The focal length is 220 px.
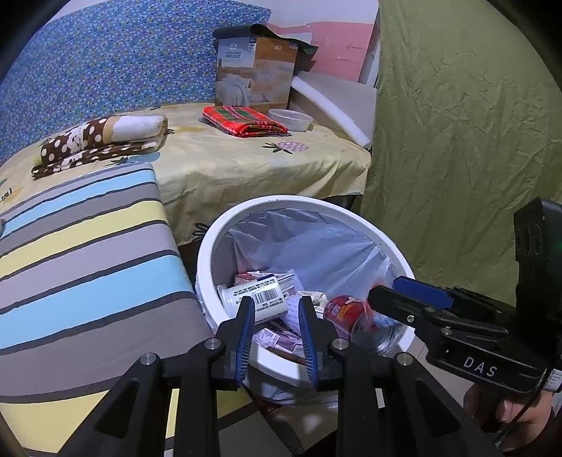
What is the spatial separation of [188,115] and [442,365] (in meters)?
1.226

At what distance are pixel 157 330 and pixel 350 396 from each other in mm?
140

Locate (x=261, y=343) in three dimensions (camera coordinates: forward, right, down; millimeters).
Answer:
(214, -18, 103)

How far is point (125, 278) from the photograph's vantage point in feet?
0.513

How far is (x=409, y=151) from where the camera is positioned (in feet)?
2.387

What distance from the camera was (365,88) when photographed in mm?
753

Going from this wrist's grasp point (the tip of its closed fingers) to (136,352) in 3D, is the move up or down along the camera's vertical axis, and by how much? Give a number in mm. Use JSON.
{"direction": "down", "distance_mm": 40}

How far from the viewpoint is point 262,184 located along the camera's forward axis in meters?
0.585

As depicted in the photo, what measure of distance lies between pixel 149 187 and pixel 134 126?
0.405 m

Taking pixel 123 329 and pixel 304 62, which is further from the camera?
pixel 304 62

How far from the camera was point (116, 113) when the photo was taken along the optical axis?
31.69 inches

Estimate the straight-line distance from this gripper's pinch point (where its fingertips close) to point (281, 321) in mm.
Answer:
125

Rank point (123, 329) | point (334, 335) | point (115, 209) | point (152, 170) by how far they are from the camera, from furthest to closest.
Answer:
point (152, 170), point (115, 209), point (123, 329), point (334, 335)

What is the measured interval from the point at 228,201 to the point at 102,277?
431mm

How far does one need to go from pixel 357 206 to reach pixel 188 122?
2.911ft

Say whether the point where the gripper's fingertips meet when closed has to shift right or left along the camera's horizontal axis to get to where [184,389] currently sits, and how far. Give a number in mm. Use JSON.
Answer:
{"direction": "left", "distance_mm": 29}

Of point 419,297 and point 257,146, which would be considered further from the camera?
point 257,146

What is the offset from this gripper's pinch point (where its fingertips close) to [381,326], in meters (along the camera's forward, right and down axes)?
(0.037, 0.091, 0.036)

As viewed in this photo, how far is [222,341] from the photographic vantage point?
0.080 meters

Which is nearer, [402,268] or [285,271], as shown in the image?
[402,268]

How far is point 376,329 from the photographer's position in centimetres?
17.0

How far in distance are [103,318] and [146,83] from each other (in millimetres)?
1366

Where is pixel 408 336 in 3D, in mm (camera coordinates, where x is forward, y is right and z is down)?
(162, 120, 83)

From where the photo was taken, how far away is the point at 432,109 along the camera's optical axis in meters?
0.580

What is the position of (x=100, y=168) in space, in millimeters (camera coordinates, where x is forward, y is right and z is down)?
(415, -490, -215)

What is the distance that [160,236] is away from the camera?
202mm

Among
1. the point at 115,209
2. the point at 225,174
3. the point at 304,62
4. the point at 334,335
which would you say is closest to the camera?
the point at 334,335
